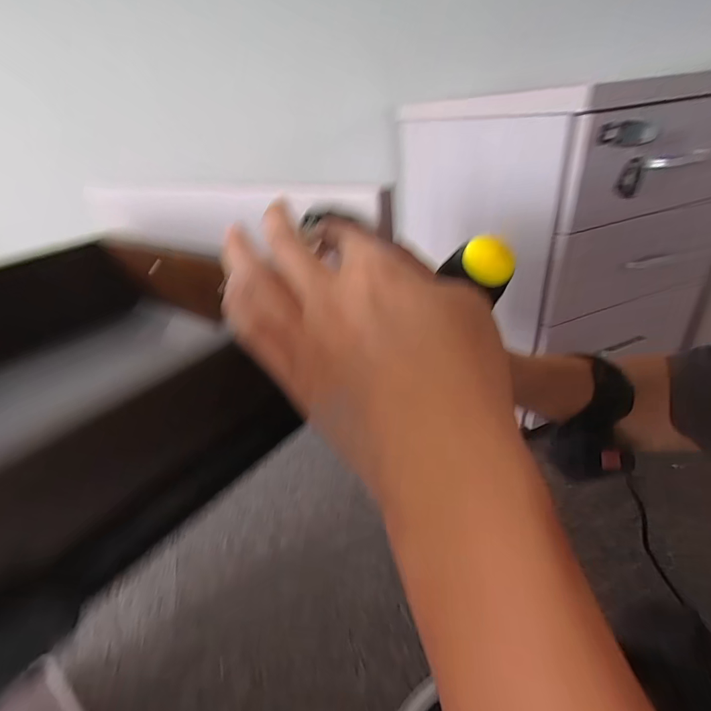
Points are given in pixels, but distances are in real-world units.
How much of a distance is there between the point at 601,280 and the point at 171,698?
0.746 m

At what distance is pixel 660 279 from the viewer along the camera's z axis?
0.596 m

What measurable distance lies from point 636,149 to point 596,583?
1.665ft

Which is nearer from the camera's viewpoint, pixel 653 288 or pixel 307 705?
pixel 307 705

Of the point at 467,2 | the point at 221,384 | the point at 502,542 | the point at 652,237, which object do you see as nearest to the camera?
the point at 502,542

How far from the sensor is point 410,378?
133 millimetres

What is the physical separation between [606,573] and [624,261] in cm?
41.2

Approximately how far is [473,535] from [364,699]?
0.454m

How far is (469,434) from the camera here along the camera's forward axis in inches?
4.95

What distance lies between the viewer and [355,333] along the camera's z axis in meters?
0.144

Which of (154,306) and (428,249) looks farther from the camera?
(428,249)

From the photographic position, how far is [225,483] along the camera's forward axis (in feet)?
0.603

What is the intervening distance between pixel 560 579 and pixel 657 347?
2.423 ft

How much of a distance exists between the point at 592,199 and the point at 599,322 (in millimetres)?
203

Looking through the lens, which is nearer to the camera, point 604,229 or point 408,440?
point 408,440

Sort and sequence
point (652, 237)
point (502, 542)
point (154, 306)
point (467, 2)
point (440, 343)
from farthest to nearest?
point (652, 237), point (467, 2), point (154, 306), point (440, 343), point (502, 542)

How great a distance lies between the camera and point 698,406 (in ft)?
1.050

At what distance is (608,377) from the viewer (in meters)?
0.311

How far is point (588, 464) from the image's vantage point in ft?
1.010

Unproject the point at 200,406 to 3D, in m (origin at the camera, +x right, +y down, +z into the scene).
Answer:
(-0.071, 0.024, 0.183)

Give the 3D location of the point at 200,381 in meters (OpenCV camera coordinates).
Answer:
(-0.071, 0.012, 0.184)

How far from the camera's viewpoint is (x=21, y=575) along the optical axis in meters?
0.134

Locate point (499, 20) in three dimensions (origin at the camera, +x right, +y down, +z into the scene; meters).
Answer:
(0.177, -0.412, 0.492)
